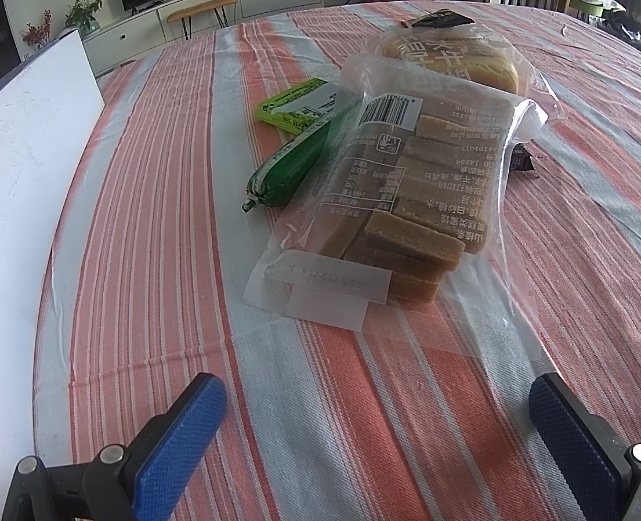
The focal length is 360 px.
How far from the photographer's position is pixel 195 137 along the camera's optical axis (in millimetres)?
225

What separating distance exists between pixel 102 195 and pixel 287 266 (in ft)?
0.512

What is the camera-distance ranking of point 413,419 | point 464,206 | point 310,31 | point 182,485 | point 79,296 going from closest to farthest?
point 182,485 < point 413,419 < point 464,206 < point 79,296 < point 310,31

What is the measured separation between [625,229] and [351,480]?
176 millimetres

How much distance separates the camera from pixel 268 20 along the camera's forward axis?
0.425m

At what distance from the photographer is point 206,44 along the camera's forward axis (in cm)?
38.8

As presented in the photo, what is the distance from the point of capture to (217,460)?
101mm

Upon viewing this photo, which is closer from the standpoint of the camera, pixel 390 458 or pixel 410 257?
pixel 390 458

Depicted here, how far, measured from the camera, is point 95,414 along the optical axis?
114mm

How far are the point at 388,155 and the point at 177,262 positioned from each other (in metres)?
0.104

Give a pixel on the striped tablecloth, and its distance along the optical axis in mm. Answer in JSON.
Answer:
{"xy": [632, 235], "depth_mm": 132}

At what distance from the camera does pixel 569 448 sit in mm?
67

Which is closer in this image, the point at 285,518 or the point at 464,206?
the point at 285,518

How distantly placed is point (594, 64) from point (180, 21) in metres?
2.637

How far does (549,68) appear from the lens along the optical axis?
0.867 ft

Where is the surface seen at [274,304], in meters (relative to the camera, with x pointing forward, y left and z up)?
(0.135, 0.018, -0.017)

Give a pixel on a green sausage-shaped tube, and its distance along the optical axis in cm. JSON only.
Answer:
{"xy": [290, 163], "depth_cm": 15.6}

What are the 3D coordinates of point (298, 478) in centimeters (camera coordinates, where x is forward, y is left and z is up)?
(9.5, 0.9, -6.6)

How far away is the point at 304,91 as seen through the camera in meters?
0.218

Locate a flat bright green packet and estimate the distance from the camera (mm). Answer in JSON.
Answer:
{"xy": [297, 106], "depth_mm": 208}
